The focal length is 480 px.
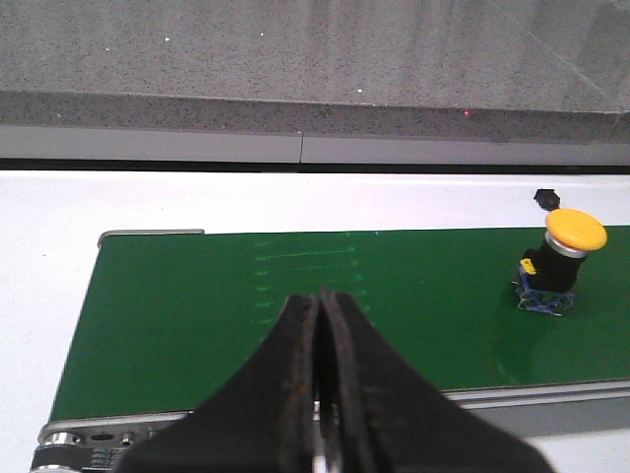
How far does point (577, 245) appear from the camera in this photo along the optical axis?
324 mm

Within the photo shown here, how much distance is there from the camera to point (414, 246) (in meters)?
0.403

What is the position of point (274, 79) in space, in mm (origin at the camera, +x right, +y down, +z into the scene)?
(-49, -157, 562)

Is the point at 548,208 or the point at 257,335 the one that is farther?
the point at 548,208

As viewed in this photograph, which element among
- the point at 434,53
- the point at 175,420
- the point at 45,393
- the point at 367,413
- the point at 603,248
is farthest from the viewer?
the point at 434,53

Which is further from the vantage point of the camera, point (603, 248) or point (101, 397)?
point (603, 248)

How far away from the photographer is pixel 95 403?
0.911 ft

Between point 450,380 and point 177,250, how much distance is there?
21.8 centimetres

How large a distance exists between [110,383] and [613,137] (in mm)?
612

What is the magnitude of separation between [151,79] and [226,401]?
20.49 inches

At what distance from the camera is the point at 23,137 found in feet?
1.732

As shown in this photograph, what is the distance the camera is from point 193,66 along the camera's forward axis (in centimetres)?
56.5

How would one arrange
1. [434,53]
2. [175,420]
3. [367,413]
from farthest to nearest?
[434,53], [175,420], [367,413]

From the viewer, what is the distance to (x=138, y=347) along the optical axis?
30.9cm

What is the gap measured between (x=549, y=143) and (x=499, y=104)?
3.87 inches

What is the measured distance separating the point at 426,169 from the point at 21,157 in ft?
1.563

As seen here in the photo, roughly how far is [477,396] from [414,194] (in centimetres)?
30.1

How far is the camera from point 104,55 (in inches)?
22.25

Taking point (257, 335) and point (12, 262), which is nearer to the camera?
point (257, 335)

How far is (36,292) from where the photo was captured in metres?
0.416

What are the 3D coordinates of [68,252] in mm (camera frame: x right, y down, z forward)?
(-231, 35, 454)

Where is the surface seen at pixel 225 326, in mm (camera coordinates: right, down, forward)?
(-61, 75, 327)

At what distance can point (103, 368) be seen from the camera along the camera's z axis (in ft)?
0.968
